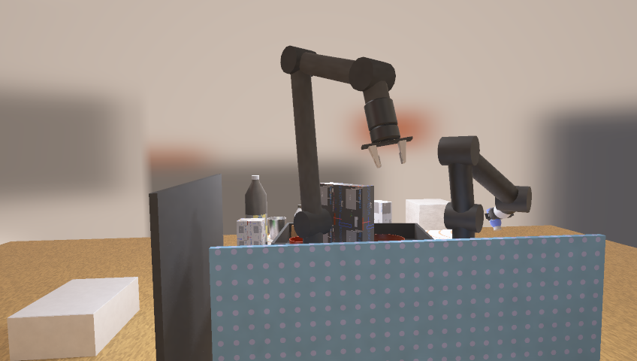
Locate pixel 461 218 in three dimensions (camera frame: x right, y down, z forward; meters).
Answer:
(0.474, 0.126, 1.207)

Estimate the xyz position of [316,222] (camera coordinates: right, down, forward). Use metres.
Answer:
(-0.005, 0.119, 1.039)

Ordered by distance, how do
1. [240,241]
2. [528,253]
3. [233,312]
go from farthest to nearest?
[240,241] → [528,253] → [233,312]

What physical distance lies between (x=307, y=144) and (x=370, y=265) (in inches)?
15.01

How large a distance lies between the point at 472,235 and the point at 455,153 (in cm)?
29.1

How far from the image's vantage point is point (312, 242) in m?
1.053

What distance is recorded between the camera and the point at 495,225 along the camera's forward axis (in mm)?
1540

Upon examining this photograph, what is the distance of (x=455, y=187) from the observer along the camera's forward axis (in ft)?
3.917

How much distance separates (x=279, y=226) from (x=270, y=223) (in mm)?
43

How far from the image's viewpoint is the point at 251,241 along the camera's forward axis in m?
1.309

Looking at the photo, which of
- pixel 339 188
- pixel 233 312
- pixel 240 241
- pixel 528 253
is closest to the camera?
pixel 233 312

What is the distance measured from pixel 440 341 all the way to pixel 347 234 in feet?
1.273

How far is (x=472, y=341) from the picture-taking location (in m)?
0.982

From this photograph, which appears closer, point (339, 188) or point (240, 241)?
point (339, 188)

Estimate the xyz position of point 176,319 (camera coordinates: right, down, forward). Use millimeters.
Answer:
(-395, 387, 1018)

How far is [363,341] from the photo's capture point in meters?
0.955

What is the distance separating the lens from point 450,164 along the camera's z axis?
118.4 cm

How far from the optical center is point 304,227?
1042 mm

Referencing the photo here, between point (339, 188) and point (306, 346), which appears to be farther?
point (339, 188)

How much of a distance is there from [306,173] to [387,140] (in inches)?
11.37

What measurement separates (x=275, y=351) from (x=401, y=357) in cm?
33.4

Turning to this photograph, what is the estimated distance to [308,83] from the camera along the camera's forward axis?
1.060 metres
